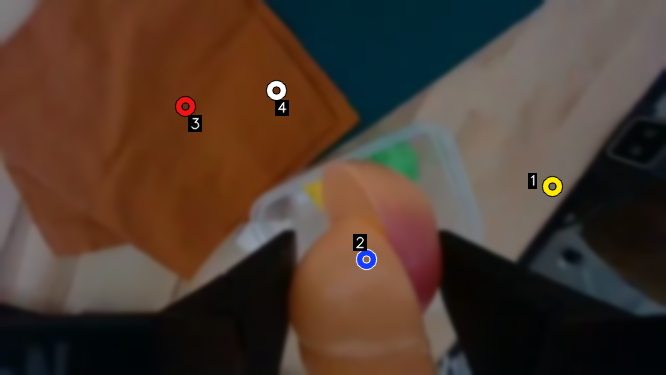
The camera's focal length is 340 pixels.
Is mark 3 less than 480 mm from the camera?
yep
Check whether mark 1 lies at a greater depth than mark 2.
yep
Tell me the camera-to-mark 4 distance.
around 279 mm
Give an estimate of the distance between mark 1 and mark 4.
around 302 mm
